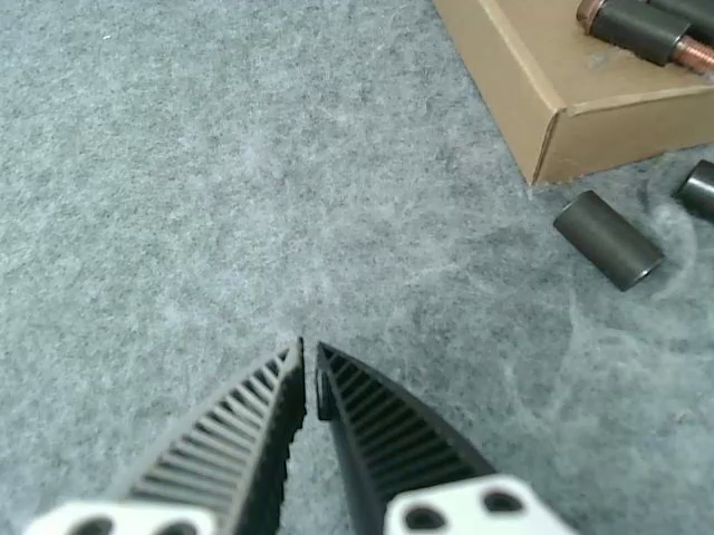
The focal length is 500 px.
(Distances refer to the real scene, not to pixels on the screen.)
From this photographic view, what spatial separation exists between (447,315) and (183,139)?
14.7 cm

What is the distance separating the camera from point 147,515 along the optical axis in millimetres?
74

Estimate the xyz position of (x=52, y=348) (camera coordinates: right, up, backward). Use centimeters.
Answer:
(-11.7, -3.0, -19.5)

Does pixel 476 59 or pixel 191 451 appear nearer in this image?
pixel 191 451

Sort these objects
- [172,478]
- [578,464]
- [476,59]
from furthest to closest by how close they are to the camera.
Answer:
[476,59]
[578,464]
[172,478]

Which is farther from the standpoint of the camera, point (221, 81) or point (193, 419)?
point (221, 81)

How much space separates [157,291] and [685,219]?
0.663 feet

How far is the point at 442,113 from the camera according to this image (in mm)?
222

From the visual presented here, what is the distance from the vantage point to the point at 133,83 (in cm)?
25.8

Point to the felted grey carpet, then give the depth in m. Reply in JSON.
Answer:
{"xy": [222, 166], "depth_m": 0.224}

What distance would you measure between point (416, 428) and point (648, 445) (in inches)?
4.04

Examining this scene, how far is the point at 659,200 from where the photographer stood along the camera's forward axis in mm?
191

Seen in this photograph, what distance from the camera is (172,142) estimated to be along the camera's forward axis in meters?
0.23

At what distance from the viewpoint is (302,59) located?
24.4cm

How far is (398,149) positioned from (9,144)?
0.646 feet

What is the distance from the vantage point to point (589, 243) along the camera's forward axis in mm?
179

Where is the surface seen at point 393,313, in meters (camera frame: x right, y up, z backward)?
(0.014, -0.016, -0.184)

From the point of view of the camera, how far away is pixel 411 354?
0.583 ft
